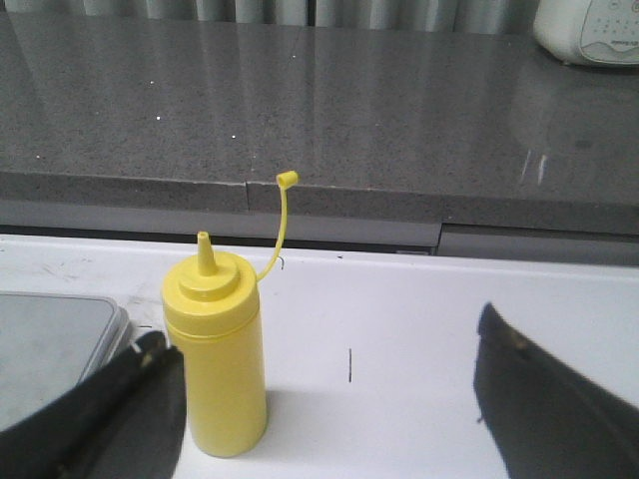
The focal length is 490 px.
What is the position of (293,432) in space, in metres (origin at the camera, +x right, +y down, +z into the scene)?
(-0.019, 0.168, 0.407)

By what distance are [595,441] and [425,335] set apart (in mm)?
439

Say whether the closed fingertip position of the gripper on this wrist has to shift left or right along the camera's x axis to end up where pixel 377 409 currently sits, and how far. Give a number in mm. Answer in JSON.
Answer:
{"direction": "right", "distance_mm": 50}

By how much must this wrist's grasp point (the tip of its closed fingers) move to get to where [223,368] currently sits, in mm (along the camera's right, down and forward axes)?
(-64, 60, 205)

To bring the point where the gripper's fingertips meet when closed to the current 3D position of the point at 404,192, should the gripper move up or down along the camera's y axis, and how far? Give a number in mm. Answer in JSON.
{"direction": "up", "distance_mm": 71}

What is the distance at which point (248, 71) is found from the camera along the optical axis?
81.7cm

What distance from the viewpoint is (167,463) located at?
0.11m

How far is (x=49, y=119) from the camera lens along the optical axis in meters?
0.65

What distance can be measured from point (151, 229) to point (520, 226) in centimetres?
42.9

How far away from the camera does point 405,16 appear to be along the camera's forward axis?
1.04 m

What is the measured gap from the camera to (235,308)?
299 millimetres

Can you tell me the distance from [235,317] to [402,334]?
0.793 ft

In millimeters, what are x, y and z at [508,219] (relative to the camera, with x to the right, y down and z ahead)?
(212, -10, 546)

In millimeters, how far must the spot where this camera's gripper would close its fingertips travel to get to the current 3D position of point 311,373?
353

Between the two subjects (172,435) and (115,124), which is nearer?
(172,435)

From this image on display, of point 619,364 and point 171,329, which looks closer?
point 171,329

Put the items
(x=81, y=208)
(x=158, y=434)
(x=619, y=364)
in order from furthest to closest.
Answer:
1. (x=81, y=208)
2. (x=619, y=364)
3. (x=158, y=434)

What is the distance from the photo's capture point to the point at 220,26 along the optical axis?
101.8 centimetres

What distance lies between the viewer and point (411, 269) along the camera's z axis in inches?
22.56

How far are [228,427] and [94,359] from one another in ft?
0.45

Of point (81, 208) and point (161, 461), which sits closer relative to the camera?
point (161, 461)

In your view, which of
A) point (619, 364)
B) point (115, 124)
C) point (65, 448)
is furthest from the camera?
point (115, 124)

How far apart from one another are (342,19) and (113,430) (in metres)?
1.07

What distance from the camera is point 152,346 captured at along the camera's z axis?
3.96 inches

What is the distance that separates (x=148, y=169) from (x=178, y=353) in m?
0.48

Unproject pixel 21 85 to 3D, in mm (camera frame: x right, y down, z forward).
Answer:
(-440, -213, 740)

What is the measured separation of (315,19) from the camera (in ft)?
3.44
